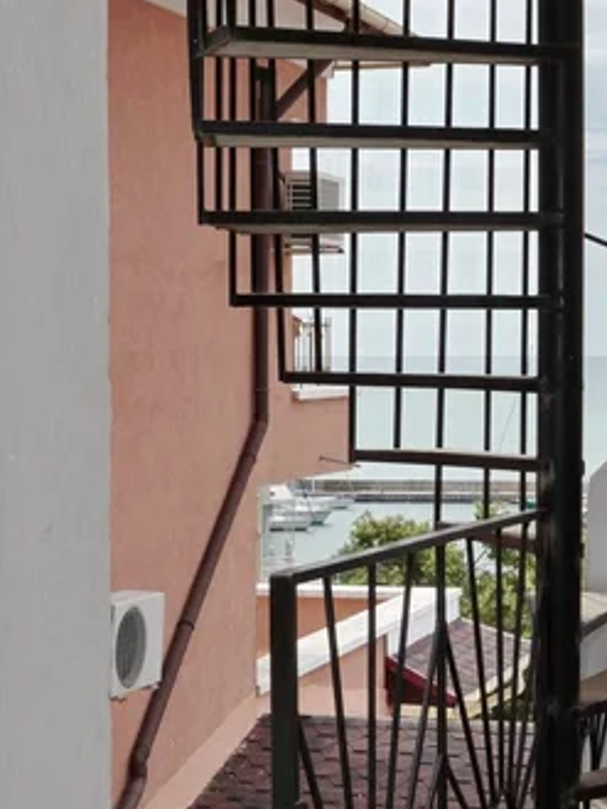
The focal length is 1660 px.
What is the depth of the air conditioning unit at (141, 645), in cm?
552.0
